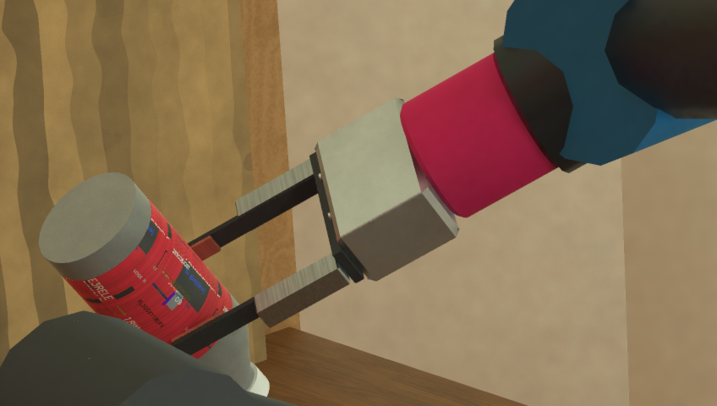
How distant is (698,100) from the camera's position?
51.40 inches

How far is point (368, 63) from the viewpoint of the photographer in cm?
389.9

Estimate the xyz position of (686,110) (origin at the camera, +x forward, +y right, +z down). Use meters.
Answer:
(1.342, 0.160, -0.045)

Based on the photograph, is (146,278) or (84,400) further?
(146,278)

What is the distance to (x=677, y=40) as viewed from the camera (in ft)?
4.228

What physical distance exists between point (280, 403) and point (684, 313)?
1.445m

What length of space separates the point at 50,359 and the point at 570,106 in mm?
618

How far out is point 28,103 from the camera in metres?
2.042

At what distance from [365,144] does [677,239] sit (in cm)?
81.4

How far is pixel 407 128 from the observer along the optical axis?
1437mm

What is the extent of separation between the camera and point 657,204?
7.379 feet

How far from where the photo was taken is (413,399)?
2144mm

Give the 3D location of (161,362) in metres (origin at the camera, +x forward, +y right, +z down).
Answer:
(0.810, -0.058, 0.047)

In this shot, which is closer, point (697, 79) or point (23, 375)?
point (23, 375)

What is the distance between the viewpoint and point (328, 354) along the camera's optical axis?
2.251m

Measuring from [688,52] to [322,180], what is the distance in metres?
0.270

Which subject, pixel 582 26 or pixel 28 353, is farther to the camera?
pixel 582 26
